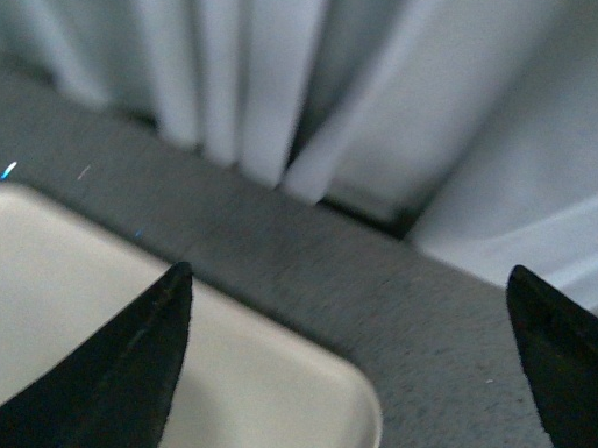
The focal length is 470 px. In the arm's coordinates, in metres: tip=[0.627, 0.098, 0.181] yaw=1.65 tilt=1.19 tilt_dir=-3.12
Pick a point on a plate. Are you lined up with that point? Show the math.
Plate: pixel (290, 391)
Going straight down, the gripper lands at: (267, 431)
Offset right in the image ≈ 0.012 m
Offset up in the image ≈ 0.020 m
Image right, in the arm's axes = (cos(yaw), sin(yaw)) = (cos(1.65), sin(1.65)) = (-0.079, 0.997)
Image up, in the arm's axes = (-sin(yaw), cos(yaw)) = (-0.997, -0.079)
Move = offset right × image right + offset up × image up = 0.012 × (-0.079, 0.997) + 0.020 × (-0.997, -0.079) = (-0.021, 0.010) m
Goal = tip + move = (0.627, 0.098) + (-0.021, 0.010) = (0.606, 0.108) m
Length of the move = √((-0.021)² + 0.010²) = 0.023 m
Lined up (within 0.02 m)? 0.023 ≥ 0.02, so no
